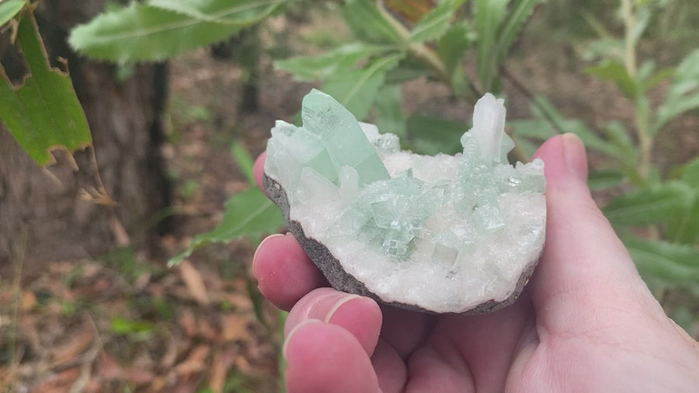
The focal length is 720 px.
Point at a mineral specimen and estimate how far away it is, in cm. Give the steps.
Position in the image: (409, 209)
Edges: (265, 165), (540, 251)
Size in the image = sqrt((540 - 265)^2 + (251 - 165)^2) = 288 px
Physical size: about 7.5 cm
Depth = focal length * physical size / size in the image = 720 * 7.5 / 288 = 18.8 cm
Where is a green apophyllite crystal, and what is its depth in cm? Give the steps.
Position in the image: (342, 137)
Edges: (306, 95), (376, 180)
Size in the image = sqrt((376 - 306)^2 + (180 - 95)^2) = 110 px
Physical size: about 3.0 cm
Depth = focal length * physical size / size in the image = 720 * 3.0 / 110 = 19.6 cm
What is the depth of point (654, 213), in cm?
25.0
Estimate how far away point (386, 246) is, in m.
0.182
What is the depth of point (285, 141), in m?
0.197
